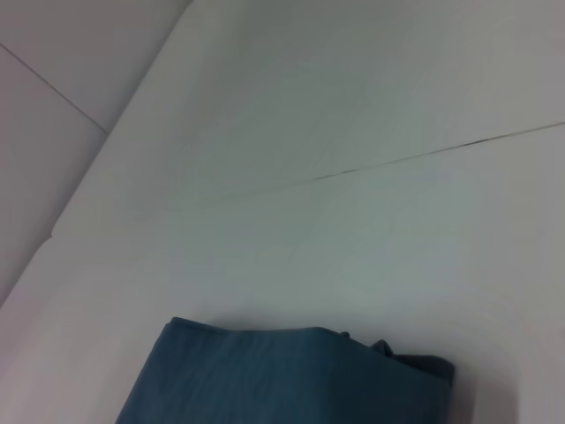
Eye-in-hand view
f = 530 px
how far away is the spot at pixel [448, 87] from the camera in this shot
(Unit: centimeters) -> About 44 centimeters.
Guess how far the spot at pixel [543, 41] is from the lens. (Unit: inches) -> About 16 inches.
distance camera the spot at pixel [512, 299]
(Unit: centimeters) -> About 30 centimeters.
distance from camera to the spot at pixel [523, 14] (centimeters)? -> About 43 centimeters.
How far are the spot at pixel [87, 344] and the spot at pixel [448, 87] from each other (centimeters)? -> About 44 centimeters.
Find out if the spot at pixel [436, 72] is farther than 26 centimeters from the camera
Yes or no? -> Yes.
